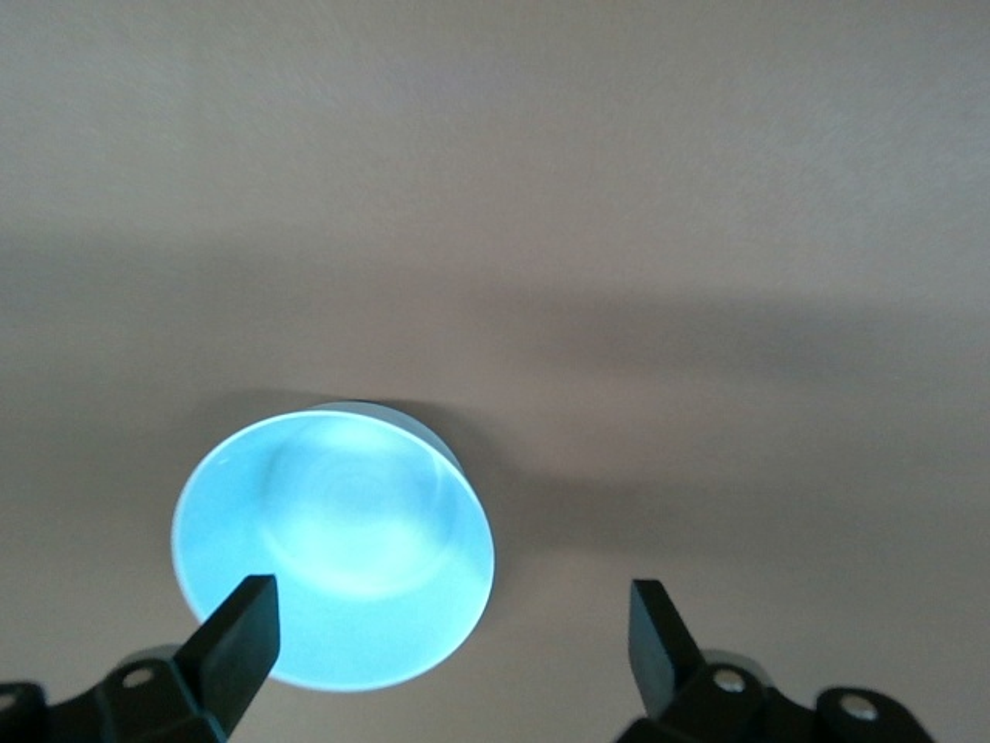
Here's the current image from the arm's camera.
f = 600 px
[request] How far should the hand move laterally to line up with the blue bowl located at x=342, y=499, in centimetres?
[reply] left by 6
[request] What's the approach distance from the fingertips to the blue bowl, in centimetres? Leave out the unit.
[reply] 10
